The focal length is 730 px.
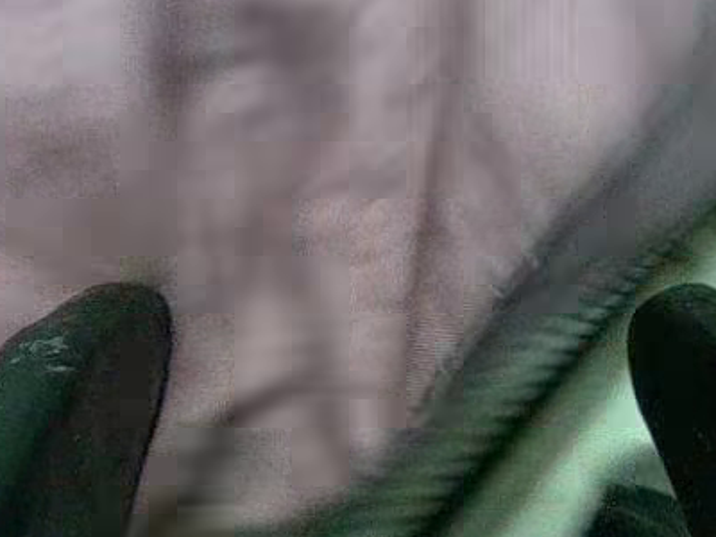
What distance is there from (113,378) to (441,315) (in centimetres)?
7.9

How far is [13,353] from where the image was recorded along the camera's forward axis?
0.240 ft

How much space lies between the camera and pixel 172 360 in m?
0.116

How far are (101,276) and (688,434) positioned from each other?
0.262ft

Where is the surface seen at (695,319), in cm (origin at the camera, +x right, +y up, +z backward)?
(4.0, -0.6, -8.7)

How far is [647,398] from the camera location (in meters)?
0.098

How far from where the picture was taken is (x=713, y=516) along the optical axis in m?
0.080

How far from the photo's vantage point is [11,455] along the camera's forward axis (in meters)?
0.061

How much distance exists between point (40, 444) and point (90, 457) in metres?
0.011

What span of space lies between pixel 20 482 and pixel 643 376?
0.077 m

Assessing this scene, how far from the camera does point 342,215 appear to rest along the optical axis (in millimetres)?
127

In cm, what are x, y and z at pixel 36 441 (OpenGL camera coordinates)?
(-2.8, -1.5, -6.3)

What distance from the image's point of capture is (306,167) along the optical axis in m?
0.120

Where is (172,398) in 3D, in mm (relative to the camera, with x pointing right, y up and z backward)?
(-30, -21, -118)

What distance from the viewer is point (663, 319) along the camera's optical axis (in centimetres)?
9.3

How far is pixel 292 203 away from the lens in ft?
0.398
